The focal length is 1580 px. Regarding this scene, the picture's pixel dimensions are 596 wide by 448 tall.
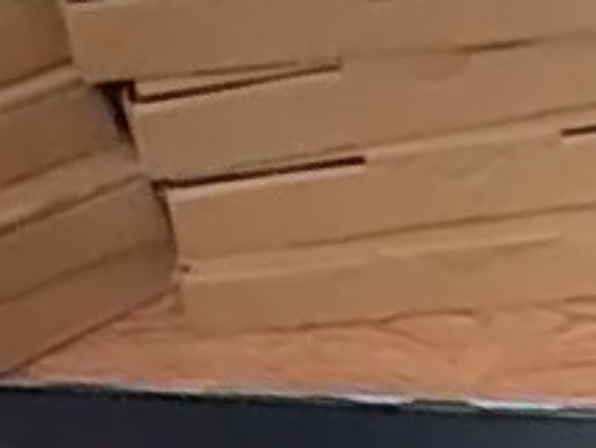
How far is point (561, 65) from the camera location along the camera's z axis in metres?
0.506

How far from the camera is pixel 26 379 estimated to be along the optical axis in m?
0.570

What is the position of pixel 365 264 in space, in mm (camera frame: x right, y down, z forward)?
(24, 14, 554)

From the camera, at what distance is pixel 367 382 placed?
550 mm

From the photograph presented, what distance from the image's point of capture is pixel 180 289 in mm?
562

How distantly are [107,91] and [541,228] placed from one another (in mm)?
155

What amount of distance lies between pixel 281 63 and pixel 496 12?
2.81 inches

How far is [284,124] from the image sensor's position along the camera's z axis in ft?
1.700

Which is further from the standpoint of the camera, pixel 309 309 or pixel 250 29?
pixel 309 309

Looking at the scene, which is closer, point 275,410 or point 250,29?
point 250,29

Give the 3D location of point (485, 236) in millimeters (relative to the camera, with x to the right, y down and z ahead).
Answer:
(65, 4, 547)

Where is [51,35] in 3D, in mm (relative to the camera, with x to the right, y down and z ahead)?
(-79, -61, 518)

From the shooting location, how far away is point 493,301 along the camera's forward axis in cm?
55.9

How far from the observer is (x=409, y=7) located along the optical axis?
49.7cm

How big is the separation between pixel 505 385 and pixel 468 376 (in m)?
0.013

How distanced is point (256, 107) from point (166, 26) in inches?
1.53

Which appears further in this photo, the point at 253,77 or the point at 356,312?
the point at 356,312

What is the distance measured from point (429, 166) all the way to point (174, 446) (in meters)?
0.141

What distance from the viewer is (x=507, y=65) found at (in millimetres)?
508

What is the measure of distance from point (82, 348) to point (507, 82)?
17.8 centimetres

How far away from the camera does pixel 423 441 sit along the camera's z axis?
0.552m
